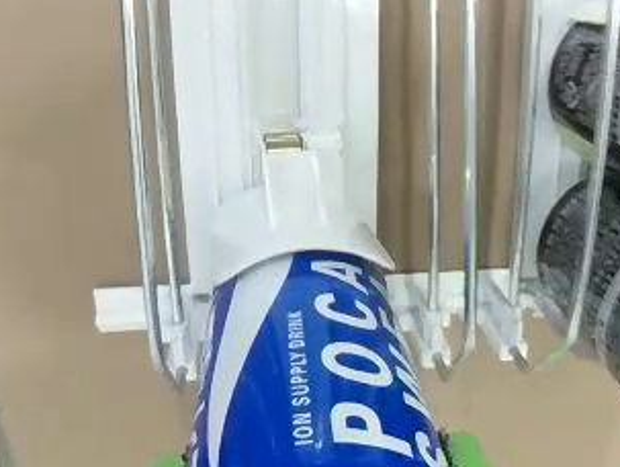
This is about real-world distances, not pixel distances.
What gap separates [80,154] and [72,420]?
0.361 ft

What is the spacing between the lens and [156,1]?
8.81 inches

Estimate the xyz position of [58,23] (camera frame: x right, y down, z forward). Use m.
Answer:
(-0.081, -0.068, 0.225)

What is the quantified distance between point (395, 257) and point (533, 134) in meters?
0.064

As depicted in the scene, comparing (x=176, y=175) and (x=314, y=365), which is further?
(x=176, y=175)

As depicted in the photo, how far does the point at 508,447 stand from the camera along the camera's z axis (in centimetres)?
30.0

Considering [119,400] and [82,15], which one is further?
[119,400]

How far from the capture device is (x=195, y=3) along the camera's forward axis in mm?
221

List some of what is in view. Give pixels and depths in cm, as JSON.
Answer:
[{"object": "blue can", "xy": [320, 445], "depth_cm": 11.1}]

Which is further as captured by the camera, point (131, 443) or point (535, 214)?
point (131, 443)

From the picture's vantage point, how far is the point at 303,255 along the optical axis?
0.570 feet

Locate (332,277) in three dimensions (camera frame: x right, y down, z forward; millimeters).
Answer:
(5, 10, 164)

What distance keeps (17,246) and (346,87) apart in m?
0.129

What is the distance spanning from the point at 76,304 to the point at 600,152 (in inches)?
7.29

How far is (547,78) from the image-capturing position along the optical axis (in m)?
0.234

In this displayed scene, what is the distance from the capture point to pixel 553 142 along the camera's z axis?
0.243m

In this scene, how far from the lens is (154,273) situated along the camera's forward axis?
251 millimetres

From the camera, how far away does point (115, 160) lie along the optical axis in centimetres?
24.4
